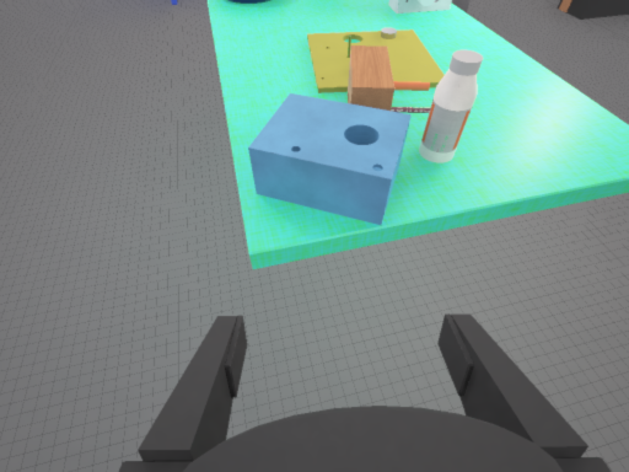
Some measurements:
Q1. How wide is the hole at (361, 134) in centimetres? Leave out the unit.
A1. 3.6

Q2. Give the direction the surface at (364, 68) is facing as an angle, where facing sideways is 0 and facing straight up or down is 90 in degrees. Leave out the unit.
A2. 90

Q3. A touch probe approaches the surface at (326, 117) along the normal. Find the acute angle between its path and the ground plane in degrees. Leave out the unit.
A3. 90

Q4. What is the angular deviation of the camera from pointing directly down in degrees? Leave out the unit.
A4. 39

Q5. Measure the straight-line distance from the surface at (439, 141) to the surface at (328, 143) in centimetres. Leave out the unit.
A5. 14.7

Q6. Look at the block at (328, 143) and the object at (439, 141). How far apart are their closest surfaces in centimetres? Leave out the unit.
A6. 3.0

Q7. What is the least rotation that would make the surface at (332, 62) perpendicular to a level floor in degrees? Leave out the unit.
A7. 90

